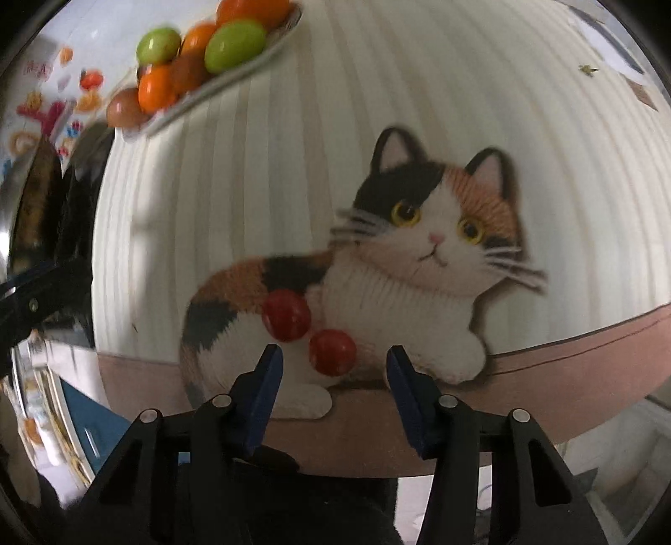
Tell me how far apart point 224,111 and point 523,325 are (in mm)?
294

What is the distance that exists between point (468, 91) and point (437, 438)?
0.687ft

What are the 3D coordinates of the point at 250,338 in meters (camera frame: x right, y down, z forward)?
(-0.056, 0.036, 0.168)

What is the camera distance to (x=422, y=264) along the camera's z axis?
138mm

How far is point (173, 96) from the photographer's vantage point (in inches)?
7.20

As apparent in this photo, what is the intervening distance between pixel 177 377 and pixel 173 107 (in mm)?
287

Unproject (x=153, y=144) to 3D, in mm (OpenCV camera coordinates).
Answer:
(-221, -172, 224)

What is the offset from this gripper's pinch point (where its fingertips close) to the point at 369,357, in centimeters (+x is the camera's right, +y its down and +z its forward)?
(2.0, 0.5, 1.6)

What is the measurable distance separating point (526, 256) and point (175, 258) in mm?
261

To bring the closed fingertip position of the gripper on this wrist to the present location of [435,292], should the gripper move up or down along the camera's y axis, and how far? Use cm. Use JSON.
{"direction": "up", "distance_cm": 3.2}

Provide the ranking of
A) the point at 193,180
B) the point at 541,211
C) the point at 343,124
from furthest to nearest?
the point at 193,180 > the point at 343,124 > the point at 541,211

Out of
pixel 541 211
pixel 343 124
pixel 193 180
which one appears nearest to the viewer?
pixel 541 211

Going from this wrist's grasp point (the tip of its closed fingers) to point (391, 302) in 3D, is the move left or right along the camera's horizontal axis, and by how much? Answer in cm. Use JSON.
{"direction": "right", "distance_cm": 3.1}

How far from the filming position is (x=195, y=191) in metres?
0.19

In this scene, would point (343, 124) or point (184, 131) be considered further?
point (184, 131)

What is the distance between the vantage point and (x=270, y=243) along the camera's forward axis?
16.6 cm

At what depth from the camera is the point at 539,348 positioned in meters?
0.12

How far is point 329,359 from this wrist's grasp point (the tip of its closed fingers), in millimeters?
6

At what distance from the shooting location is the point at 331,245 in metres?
0.15

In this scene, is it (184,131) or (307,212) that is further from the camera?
(184,131)

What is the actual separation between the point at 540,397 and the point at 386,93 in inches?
9.09

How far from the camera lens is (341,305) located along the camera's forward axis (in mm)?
151

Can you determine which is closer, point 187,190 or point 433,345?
point 433,345

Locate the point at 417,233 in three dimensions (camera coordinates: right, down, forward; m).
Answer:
(0.048, -0.029, 0.140)

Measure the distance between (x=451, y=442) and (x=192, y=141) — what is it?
0.955ft

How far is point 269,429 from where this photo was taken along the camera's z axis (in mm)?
163

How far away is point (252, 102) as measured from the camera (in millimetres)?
180
